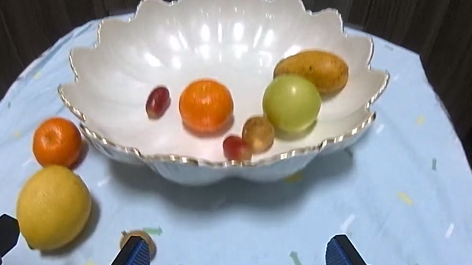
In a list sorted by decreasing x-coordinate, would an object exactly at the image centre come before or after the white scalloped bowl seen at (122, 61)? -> before
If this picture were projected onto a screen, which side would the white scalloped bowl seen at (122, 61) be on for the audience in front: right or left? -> left
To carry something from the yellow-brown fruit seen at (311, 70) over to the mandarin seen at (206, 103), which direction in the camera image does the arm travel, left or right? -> left
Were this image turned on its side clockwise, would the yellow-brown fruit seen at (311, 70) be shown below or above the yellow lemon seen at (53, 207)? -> below
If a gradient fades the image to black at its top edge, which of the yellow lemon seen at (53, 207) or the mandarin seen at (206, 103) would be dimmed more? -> the mandarin
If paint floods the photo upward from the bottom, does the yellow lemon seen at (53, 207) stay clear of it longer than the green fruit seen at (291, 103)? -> no
